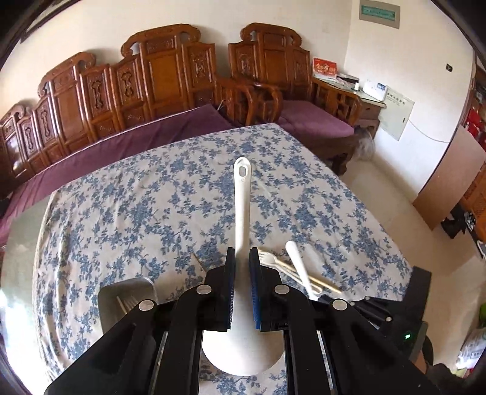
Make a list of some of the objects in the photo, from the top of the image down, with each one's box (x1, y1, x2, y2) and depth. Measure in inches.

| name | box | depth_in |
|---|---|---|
| carved wooden armchair | [228, 23, 361, 175] | 41.8 |
| red box | [313, 57, 337, 79] | 47.2 |
| purple seat cushion | [277, 101, 354, 142] | 37.5 |
| blue floral tablecloth | [33, 124, 411, 395] | 16.1 |
| gray plastic container | [98, 277, 159, 334] | 11.0 |

